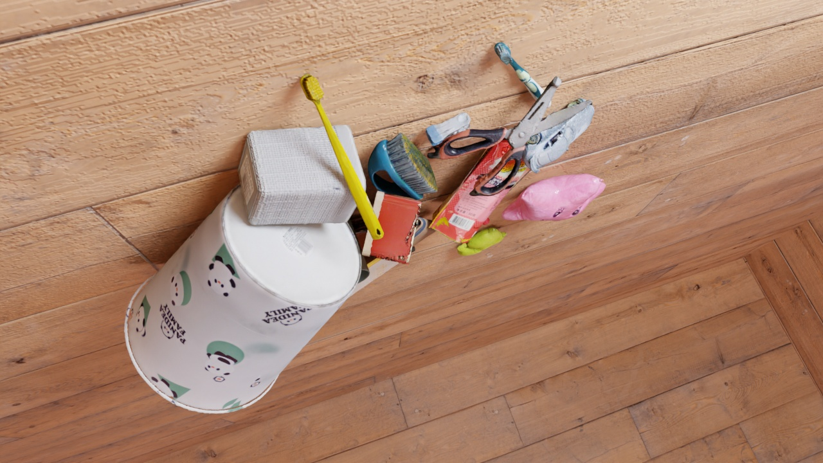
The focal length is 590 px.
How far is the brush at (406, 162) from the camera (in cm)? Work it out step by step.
Edges: (368, 170), (432, 170)
Physical size across the line of sight ≈ 8.4 cm
Size in pixels = 432 - 368 = 64 px
Depth = focal length · physical size / size in pixels = 590 · 8.4 / 64 = 77.4 cm
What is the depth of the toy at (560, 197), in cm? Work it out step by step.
Edges: (507, 207), (604, 190)
Physical size across the line of sight ≈ 17.3 cm
Size in pixels = √((604 - 507)² + (207 - 190)²) = 98 px
Depth = focal length · physical size / size in pixels = 590 · 17.3 / 98 = 104.2 cm
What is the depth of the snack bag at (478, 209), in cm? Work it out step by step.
Edges: (511, 146), (441, 233)
Physical size across the line of sight ≈ 16.9 cm
Size in pixels = √((511 - 441)² + (233 - 146)²) = 112 px
Depth = focal length · physical size / size in pixels = 590 · 16.9 / 112 = 89.0 cm
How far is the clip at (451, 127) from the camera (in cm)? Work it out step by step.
Edges: (428, 138), (470, 117)
Physical size across the line of sight ≈ 5.8 cm
Size in pixels = √((470 - 428)² + (138 - 117)²) = 47 px
Depth = focal length · physical size / size in pixels = 590 · 5.8 / 47 = 72.8 cm
